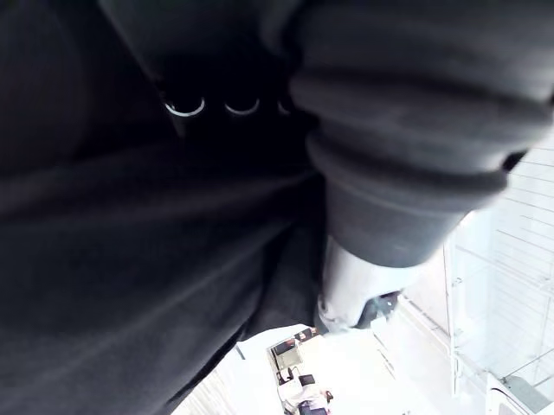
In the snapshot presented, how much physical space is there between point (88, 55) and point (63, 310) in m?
0.071

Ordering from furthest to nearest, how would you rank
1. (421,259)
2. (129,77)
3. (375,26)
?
1. (421,259)
2. (129,77)
3. (375,26)

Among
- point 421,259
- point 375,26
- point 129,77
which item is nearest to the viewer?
point 375,26

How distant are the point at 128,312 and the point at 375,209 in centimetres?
8.2

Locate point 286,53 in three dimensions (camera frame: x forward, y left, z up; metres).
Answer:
(0.065, -0.001, 0.040)

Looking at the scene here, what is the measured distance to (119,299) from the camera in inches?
3.25

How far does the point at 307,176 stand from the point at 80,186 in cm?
7.1

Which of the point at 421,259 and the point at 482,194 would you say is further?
the point at 421,259

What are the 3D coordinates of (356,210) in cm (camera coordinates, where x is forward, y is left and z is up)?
(8.1, -2.2, 0.2)

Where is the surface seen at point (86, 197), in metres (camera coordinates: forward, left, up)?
(0.078, 0.059, 0.005)

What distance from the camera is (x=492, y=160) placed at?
6.1 centimetres

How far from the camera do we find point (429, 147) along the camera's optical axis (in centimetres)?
6.1

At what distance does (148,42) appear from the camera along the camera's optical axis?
0.226ft

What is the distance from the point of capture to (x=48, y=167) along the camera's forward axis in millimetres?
75

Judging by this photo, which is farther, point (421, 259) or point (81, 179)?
point (421, 259)

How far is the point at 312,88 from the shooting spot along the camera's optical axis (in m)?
0.063

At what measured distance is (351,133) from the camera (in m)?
0.066

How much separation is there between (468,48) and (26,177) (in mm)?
111

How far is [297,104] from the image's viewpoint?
0.222 ft

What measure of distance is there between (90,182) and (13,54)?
3.4 centimetres

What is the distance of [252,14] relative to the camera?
0.216 ft

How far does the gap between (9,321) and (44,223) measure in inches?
1.07
